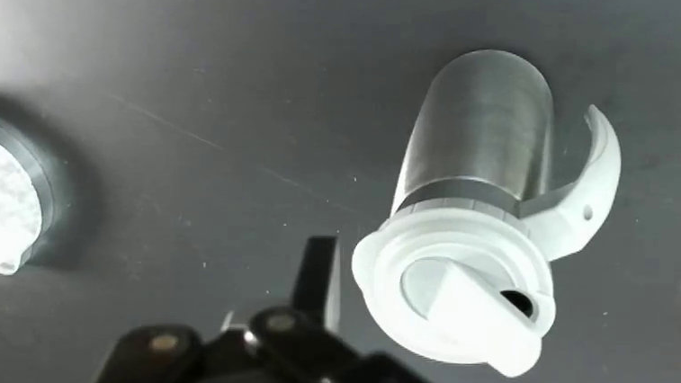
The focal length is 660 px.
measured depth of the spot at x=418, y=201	30 cm
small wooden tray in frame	no
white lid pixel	x=423, y=284
